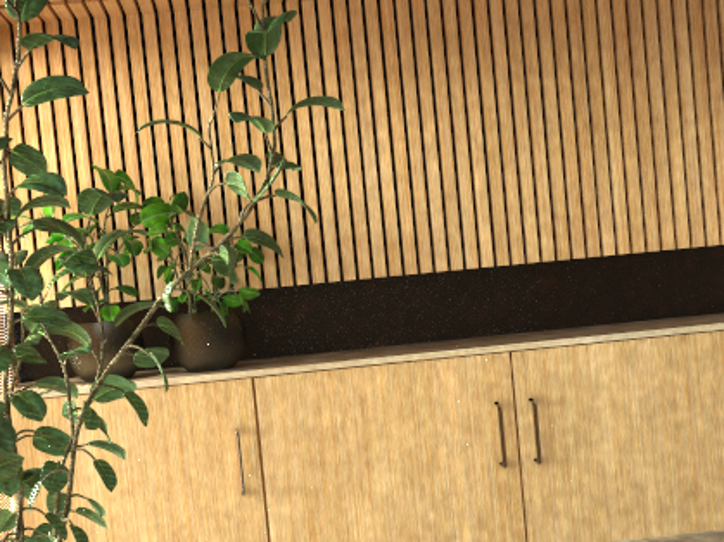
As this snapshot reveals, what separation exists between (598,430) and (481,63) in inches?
78.4

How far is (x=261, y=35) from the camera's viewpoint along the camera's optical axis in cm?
508

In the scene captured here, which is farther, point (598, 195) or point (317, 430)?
point (598, 195)

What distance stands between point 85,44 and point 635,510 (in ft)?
11.7

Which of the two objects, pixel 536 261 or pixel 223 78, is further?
pixel 536 261

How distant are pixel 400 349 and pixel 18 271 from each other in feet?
10.6

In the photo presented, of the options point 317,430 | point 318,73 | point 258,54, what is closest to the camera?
point 258,54

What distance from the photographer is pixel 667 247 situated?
8005mm

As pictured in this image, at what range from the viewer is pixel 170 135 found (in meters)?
7.99

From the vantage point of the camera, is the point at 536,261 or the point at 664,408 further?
the point at 536,261

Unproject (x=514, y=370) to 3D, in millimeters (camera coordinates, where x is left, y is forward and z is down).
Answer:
(-729, 7323, 477)

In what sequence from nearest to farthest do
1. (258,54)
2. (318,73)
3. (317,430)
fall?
(258,54)
(317,430)
(318,73)

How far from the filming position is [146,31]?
7.78 metres

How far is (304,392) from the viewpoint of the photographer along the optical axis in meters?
7.24

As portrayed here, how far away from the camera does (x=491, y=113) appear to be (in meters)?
7.92

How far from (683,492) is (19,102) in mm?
3874

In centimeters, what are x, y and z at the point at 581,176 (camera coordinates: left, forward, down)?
(-114, 798, -49)

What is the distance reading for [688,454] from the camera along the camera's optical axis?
7396 mm

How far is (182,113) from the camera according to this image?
7991 millimetres

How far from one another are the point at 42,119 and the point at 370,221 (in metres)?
1.72

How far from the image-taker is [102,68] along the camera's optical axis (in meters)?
7.76

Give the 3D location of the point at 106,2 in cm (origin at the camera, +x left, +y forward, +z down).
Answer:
(121, 735, -127)

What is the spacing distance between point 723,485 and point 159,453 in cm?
273
